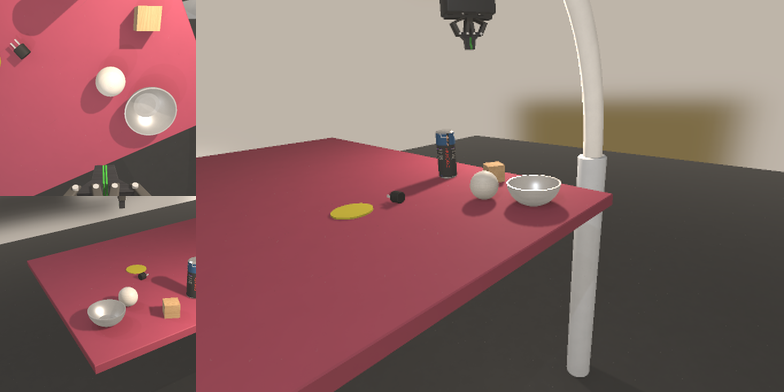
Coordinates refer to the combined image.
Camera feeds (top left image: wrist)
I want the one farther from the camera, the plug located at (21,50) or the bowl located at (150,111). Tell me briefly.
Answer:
The bowl is further away.
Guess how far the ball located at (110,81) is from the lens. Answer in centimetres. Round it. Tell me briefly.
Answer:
Roughly 42 cm from the viewpoint.
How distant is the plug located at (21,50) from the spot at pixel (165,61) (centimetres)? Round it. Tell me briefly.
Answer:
Close to 32 cm.
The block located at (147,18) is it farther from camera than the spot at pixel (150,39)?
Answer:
no
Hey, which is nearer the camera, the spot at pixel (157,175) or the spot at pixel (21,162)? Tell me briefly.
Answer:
The closer one is the spot at pixel (21,162).
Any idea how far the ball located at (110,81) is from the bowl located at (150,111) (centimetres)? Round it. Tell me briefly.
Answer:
Best guess: 15 cm.
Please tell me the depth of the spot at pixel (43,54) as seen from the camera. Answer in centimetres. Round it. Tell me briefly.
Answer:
Roughly 47 cm.
